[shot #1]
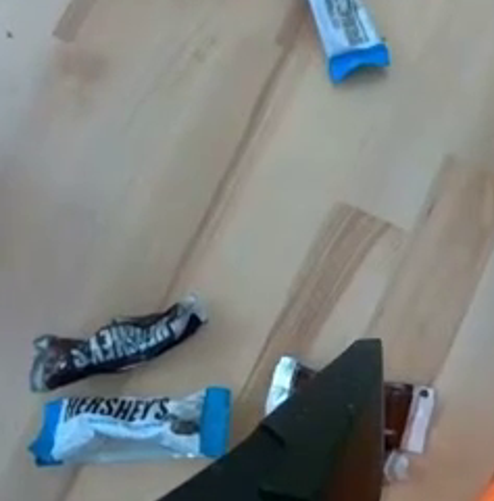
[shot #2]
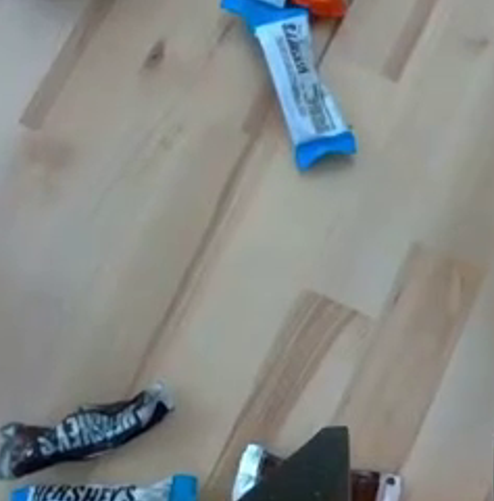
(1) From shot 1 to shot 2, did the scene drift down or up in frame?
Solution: down
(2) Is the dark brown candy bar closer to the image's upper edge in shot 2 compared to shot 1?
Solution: no
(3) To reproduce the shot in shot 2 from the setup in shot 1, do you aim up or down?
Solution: up
